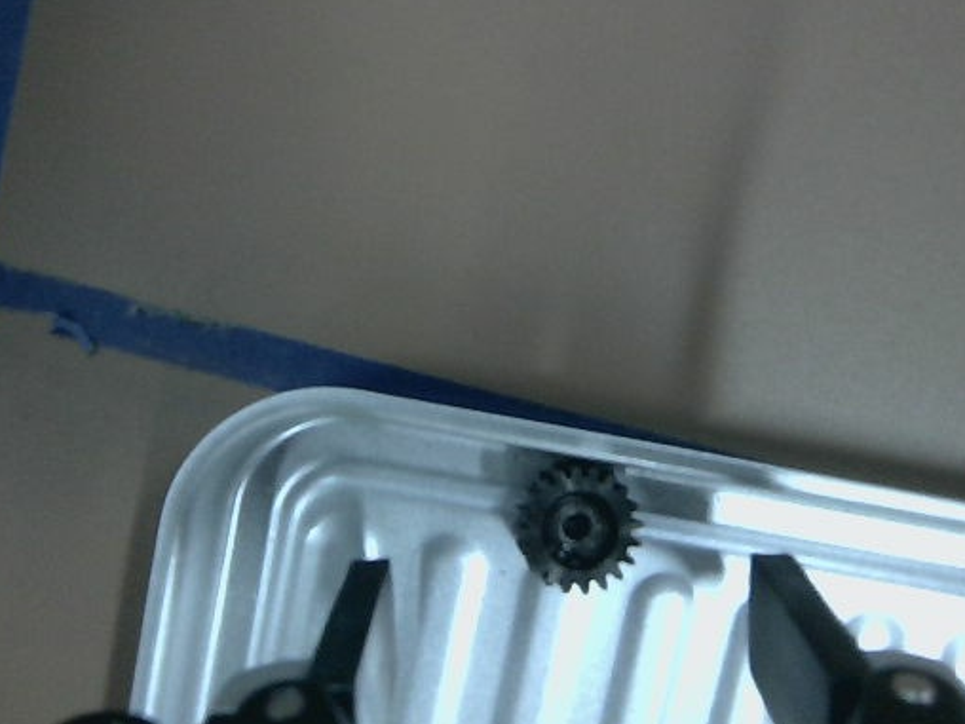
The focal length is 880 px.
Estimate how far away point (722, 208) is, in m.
0.160
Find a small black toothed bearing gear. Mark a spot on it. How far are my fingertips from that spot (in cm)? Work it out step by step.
Where the fingertips would meet: pixel (568, 599), depth ≈ 16.0 cm
Small black toothed bearing gear: pixel (578, 523), depth ≈ 15.6 cm
Forward = object depth − fingertip depth = 15.6 − 16.0 = -0.4 cm
Right of the fingertips ≈ 0.1 cm
Down from the fingertips ≈ -1.5 cm
Total distance = √(forward² + right² + down²) = √((-0.4)² + 0.1² + (-1.5)²) = 1.6 cm
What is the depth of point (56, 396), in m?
0.161
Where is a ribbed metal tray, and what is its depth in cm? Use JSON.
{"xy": [320, 479], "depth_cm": 16.0}
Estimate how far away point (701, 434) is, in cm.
16.4
